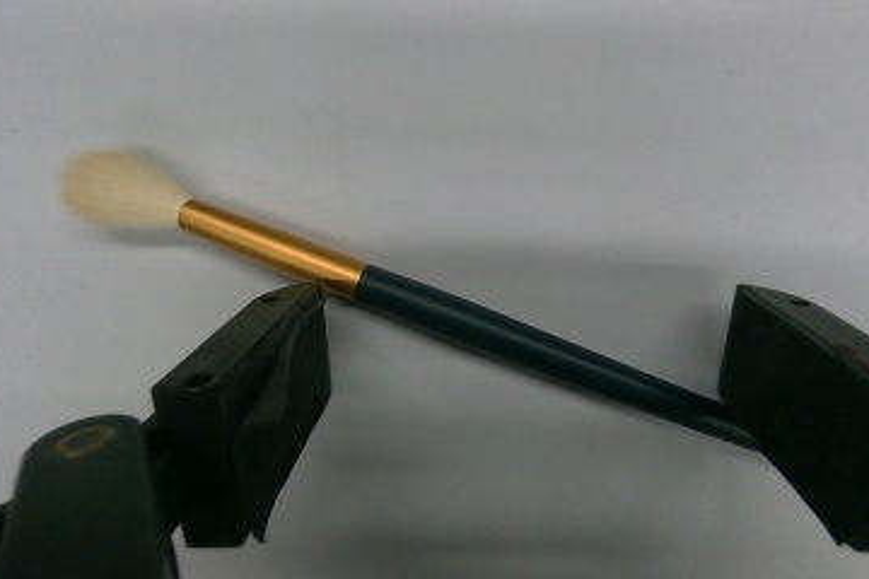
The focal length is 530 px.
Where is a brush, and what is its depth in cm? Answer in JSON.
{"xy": [121, 194], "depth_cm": 10.3}
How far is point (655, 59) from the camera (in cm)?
10.5
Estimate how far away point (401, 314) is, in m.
0.100
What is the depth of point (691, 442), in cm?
10.2
